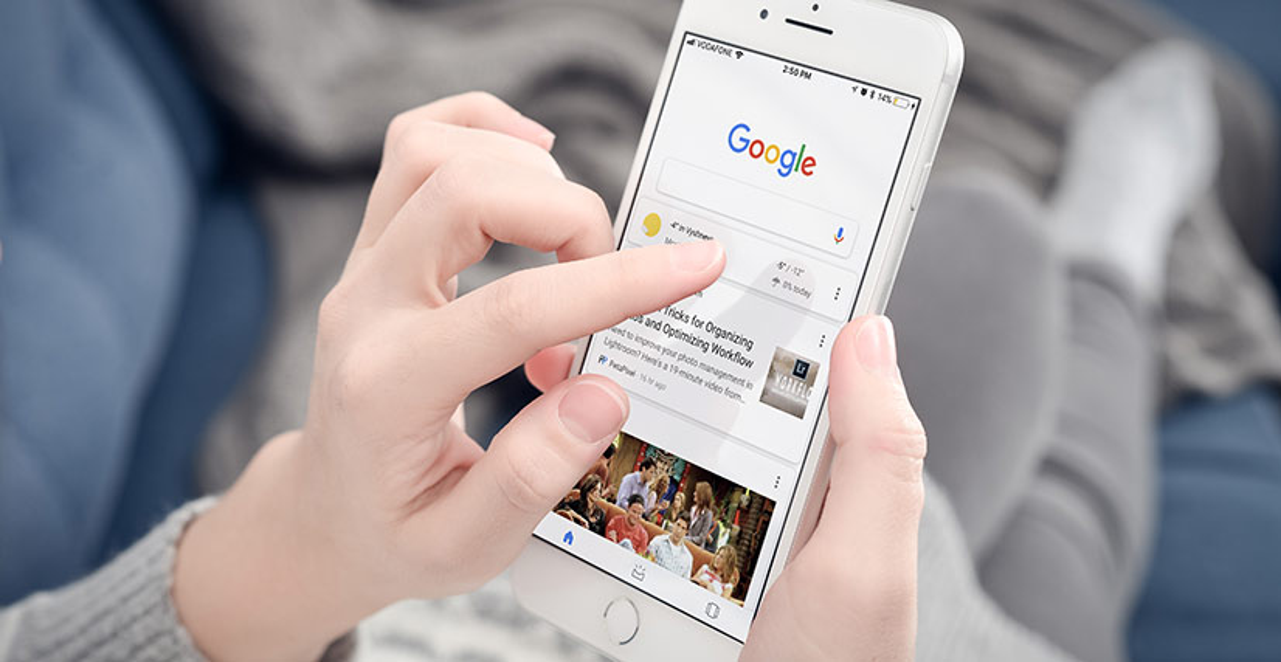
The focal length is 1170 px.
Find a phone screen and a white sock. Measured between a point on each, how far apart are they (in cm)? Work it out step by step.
Phone screen: at (737, 331), depth ≈ 31.4 cm
White sock: at (1137, 163), depth ≈ 85.6 cm
Offset in the image plane ≈ 36.0 cm
Depth offset = 85.6 - 31.4 = 54.2 cm
Straight-line distance = √(offset in the image plane² + depth offset²) = √(36.0² + 54.2²) = 65.1 cm
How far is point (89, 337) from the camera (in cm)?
47.0
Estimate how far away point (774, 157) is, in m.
0.315
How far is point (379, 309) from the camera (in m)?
0.292
